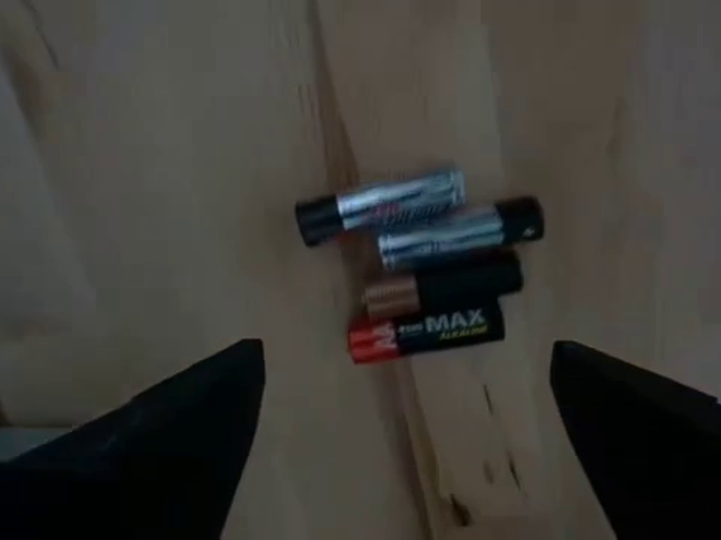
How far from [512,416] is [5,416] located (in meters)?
0.181

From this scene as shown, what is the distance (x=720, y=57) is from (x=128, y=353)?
20.8 centimetres

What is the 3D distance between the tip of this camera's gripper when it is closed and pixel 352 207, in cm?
5.1

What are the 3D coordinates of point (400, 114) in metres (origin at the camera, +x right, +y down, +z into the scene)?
(0.012, -0.047, 0.146)

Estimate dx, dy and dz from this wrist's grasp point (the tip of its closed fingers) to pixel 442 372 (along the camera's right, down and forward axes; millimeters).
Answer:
(17, 16, 58)

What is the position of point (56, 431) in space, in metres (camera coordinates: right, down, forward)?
(-0.107, 0.057, 0.170)

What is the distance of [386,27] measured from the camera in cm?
14.0

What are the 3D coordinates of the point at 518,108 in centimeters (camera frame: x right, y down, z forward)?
(4.8, -4.8, 14.5)

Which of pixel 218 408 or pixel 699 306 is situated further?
pixel 699 306

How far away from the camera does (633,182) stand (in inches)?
5.92

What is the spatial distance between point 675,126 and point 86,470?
170 mm

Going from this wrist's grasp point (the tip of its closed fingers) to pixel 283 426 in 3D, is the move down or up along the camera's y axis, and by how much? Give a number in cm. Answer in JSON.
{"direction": "down", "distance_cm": 3.7}

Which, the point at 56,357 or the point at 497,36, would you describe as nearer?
the point at 497,36

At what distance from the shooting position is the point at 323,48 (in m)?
0.141

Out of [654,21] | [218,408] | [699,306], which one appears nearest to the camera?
[218,408]

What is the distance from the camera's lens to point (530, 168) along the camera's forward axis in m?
0.150

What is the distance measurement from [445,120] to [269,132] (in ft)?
0.174

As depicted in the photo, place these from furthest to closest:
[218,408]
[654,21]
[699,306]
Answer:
1. [699,306]
2. [654,21]
3. [218,408]

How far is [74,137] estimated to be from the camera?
148 mm

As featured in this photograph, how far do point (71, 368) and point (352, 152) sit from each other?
0.122 metres

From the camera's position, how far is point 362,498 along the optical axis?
0.181 meters

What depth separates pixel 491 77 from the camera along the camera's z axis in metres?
0.143

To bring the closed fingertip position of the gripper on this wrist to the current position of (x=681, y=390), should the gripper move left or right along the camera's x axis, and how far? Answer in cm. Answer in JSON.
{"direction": "right", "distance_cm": 4.0}

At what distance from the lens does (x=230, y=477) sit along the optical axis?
8.3cm

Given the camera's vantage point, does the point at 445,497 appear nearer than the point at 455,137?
No

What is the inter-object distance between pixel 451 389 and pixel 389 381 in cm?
2.2

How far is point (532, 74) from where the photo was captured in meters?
0.143
